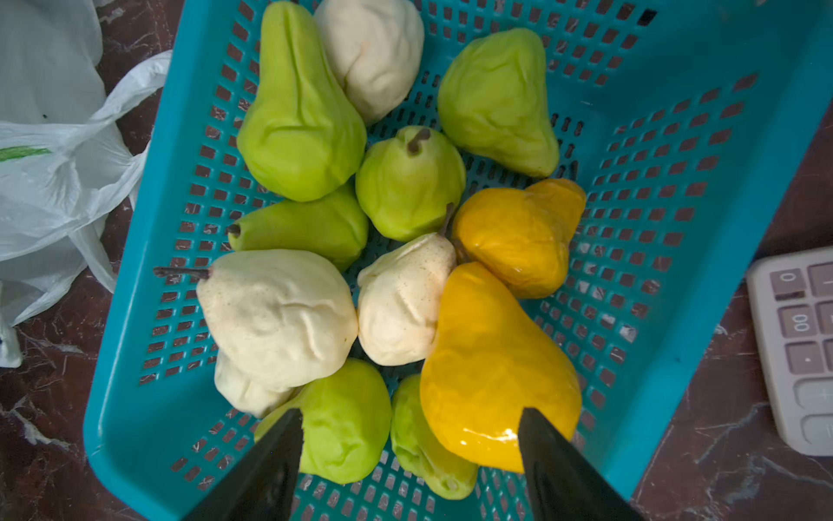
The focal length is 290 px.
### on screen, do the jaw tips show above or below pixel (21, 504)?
above

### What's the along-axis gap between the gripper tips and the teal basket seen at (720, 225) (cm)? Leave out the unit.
4.1

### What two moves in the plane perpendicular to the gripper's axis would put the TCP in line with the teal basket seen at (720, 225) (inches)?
right by 4.6 / up by 1.9

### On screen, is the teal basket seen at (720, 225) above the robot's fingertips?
yes

